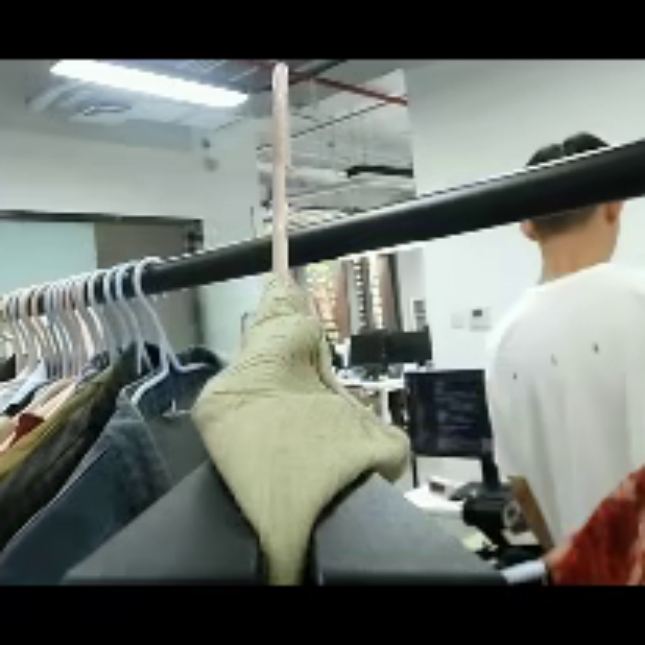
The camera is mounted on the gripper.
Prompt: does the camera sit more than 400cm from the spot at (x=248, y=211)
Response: Yes

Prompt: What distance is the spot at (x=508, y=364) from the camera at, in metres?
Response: It's 1.350m away.

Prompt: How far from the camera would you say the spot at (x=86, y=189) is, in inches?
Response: Estimated at 185.4in.

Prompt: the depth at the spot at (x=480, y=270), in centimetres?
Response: Roughly 418.3cm.

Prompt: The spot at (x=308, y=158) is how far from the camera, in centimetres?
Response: Approximately 578.3cm.

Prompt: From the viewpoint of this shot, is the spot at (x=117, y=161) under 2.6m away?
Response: No

